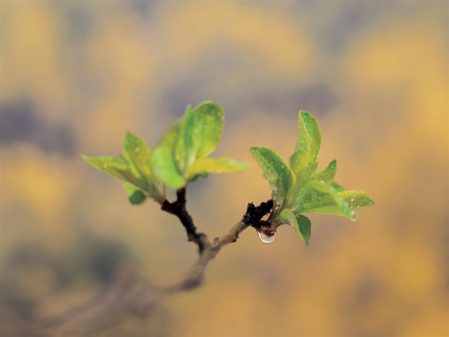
approx. length of the green leaf at <200, 133> ... 17 mm
required jaw opening for the green leaf at <200, 133> ... 9 mm
